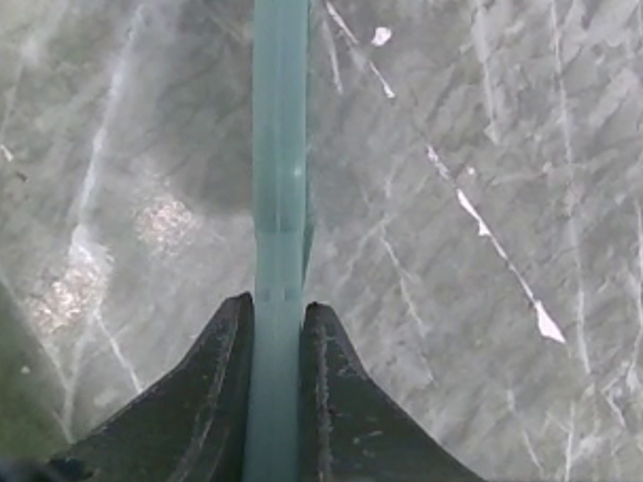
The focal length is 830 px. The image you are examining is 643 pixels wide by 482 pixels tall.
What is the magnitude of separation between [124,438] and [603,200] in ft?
0.91

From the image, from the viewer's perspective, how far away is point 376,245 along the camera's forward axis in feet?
1.00

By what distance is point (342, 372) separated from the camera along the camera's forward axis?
0.10 metres

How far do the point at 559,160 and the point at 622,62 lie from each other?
43mm

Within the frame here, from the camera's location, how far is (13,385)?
0.28 metres

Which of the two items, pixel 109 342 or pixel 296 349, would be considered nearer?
pixel 296 349

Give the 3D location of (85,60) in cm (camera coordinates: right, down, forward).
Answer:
(-7.2, -5.5, 25.4)

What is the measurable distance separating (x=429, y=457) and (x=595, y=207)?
265 millimetres

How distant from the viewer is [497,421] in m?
0.35

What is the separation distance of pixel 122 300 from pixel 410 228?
10.6 cm

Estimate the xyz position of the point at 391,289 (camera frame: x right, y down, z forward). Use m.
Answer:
(0.026, 0.018, 0.313)

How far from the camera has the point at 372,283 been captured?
0.31 meters

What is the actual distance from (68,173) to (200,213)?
0.04 metres

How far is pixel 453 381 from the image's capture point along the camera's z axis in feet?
1.10

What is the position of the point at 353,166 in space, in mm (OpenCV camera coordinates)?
(11, -26, 291)

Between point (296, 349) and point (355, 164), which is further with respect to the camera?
point (355, 164)

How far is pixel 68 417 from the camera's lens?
29.4 cm

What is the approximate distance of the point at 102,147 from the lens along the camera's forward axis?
10.41 inches

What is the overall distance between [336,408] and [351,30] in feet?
0.66

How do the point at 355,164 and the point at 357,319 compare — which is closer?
the point at 355,164

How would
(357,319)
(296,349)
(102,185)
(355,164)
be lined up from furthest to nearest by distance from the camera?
(357,319) > (355,164) > (102,185) > (296,349)

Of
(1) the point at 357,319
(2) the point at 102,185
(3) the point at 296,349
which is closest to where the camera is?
(3) the point at 296,349

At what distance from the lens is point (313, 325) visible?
12.4 cm
